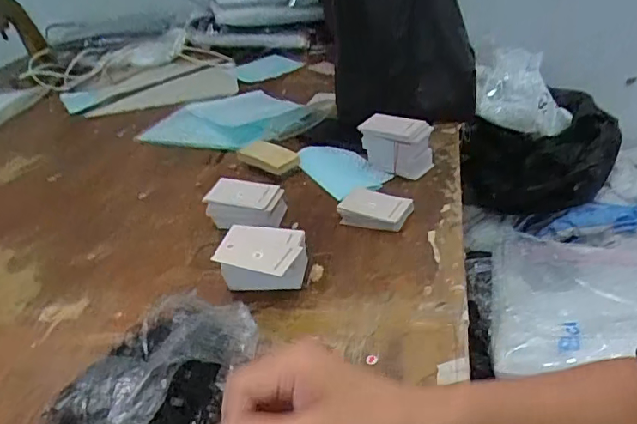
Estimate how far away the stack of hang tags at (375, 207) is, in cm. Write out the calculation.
Edge pixels: (338, 203), (408, 217)
Actual size ~ 9.0 cm
Size in pixels = sqrt((408 - 338)**2 + (217 - 203)**2) = 71 px
Focal length ~ 500 px
Depth = focal length * actual size / size in pixels = 500 * 9.0 / 71 = 63.4 cm
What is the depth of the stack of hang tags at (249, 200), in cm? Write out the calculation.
Edge pixels: (203, 202), (284, 198)
Actual size ~ 10.4 cm
Size in pixels = sqrt((284 - 203)**2 + (202 - 198)**2) = 81 px
Depth = focal length * actual size / size in pixels = 500 * 10.4 / 81 = 64.2 cm
